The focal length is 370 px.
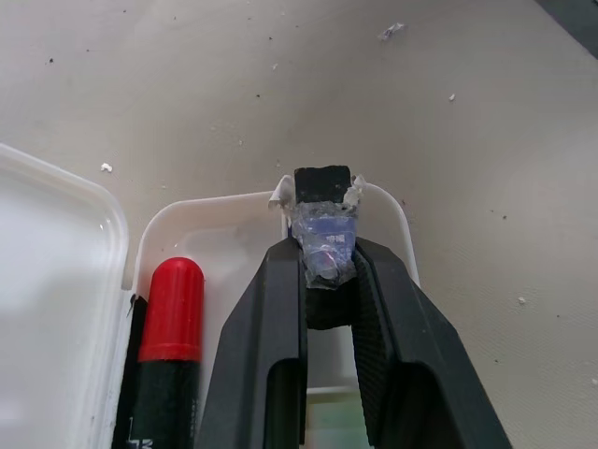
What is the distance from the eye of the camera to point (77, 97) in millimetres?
184

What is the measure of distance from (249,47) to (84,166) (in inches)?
3.80

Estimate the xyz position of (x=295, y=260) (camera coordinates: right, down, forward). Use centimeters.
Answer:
(0.0, 0.7, 7.7)

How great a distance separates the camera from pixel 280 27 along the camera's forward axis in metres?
0.188

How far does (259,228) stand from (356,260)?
0.055m

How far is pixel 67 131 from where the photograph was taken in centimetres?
17.3

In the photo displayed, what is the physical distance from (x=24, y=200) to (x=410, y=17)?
0.181m

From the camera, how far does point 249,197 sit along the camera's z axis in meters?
0.133

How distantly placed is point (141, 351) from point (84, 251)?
3.9cm

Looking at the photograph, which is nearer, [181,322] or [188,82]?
[181,322]

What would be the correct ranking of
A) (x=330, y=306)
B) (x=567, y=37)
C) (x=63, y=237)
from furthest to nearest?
(x=567, y=37), (x=63, y=237), (x=330, y=306)

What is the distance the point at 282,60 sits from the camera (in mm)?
177

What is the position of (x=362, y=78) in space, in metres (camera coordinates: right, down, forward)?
(0.029, -0.066, 0.164)

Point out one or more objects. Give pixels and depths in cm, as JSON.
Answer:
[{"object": "wrapped eraser", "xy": [325, 255], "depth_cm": 8.5}]

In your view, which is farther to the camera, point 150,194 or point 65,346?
point 150,194

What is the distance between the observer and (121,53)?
196 millimetres

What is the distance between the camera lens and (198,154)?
0.494 ft

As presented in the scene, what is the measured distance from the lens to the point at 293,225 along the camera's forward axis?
9.7 cm
